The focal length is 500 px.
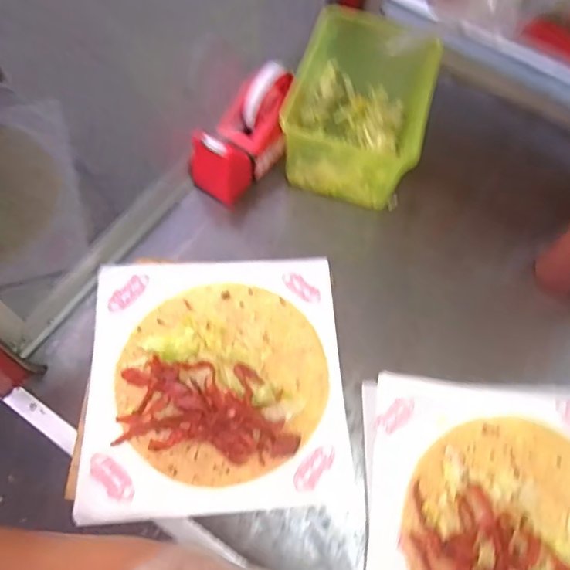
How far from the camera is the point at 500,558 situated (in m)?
0.43

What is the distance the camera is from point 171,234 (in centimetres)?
58.2

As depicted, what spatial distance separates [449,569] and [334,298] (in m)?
0.27

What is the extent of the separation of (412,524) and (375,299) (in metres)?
0.23

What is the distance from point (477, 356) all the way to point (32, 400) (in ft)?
1.52

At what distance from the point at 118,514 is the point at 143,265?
253 millimetres

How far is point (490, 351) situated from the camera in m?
0.55

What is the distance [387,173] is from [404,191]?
1.35 inches

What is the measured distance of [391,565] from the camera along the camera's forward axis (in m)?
0.44

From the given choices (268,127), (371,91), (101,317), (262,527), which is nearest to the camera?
(262,527)

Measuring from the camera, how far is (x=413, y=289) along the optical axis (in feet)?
1.87

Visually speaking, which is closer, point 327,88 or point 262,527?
point 262,527

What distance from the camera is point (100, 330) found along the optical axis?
524 mm

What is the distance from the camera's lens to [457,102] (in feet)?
2.34

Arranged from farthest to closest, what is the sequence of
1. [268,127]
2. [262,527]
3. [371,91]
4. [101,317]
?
[371,91]
[268,127]
[101,317]
[262,527]

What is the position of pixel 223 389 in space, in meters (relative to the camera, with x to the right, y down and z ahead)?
(-0.060, 0.102, 0.485)

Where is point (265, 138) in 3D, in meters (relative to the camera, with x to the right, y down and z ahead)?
(-0.023, -0.173, 0.590)

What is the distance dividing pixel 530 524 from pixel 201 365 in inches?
13.39

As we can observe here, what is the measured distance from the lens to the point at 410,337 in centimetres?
54.5

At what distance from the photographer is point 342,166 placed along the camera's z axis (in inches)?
24.12

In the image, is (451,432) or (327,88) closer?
(451,432)

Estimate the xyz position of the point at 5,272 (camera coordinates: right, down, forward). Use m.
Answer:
(-0.297, -0.014, 0.529)

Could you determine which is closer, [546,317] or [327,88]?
[546,317]
